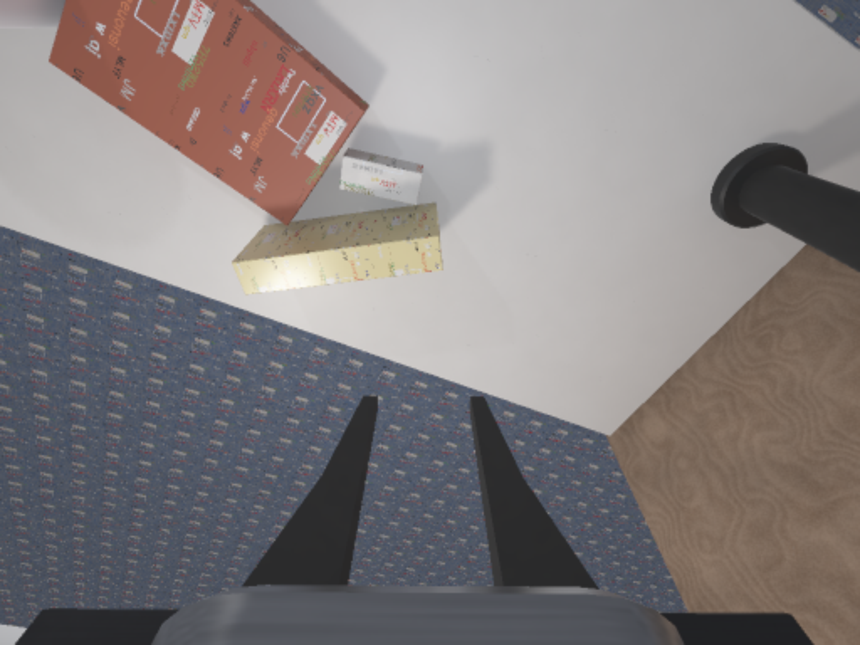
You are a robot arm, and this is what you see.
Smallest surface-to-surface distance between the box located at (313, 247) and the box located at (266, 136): 0.9 cm
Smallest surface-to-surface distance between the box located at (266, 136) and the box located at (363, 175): 0.6 cm
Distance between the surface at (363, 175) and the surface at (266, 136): 9.6 cm
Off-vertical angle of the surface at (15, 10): 2°
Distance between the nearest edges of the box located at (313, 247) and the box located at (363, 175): 1.1 cm
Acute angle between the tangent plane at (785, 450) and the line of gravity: 0°
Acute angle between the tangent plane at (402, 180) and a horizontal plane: 0°
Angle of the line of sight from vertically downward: 34°
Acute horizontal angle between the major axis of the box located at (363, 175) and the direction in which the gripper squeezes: 11°
